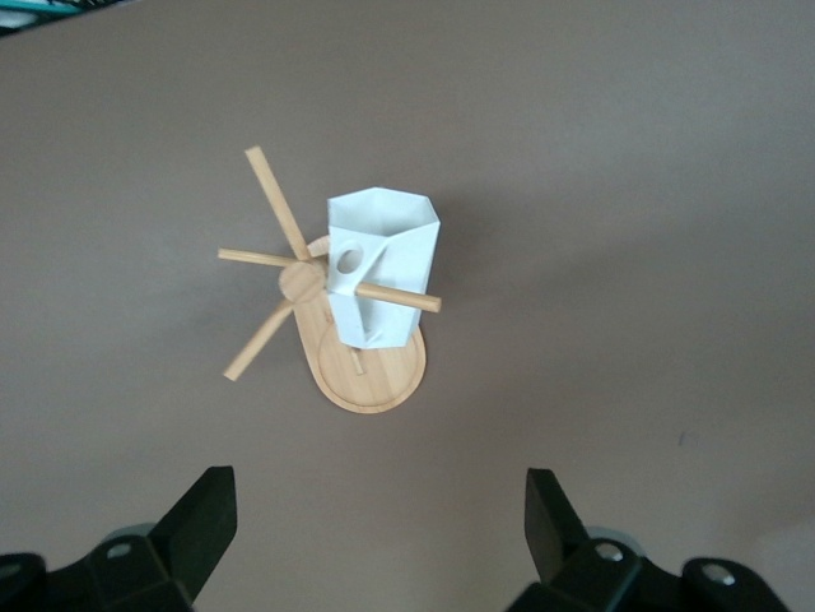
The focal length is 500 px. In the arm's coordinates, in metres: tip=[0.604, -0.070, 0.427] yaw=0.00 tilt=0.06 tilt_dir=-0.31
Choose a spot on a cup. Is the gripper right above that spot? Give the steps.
Cup: pixel (389, 241)
Where the gripper would land: (381, 325)
Offset right in the image ≈ 0.008 m
Offset up in the image ≈ 0.090 m
Image right, in the arm's axes = (cos(yaw), sin(yaw)) = (cos(0.00), sin(0.00)) = (1.000, 0.000)
Image up, in the arm's axes = (-sin(yaw), cos(yaw)) = (0.000, 1.000)
Move = offset right × image right + offset up × image up = 0.008 × (1.000, 0.000) + 0.090 × (0.000, 1.000) = (0.008, 0.090) m
New position = tip + move = (0.604, -0.070) + (0.008, 0.090) = (0.612, 0.020) m
Length of the move = √(0.008² + 0.090²) = 0.090 m
Lined up (within 0.02 m)? 0.090 ≥ 0.02, so no
